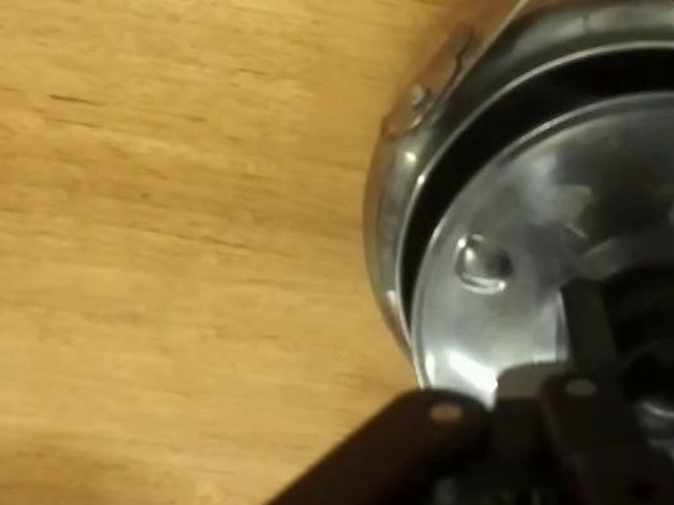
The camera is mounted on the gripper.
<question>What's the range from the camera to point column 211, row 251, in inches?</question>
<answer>10.5 in.</answer>
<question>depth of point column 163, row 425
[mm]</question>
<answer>296 mm.</answer>
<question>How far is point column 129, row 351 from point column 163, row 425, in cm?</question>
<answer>2.7 cm.</answer>
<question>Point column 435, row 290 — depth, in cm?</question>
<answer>17.5 cm.</answer>
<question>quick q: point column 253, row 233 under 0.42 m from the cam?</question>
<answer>Yes.</answer>
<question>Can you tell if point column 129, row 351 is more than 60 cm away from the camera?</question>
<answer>No.</answer>
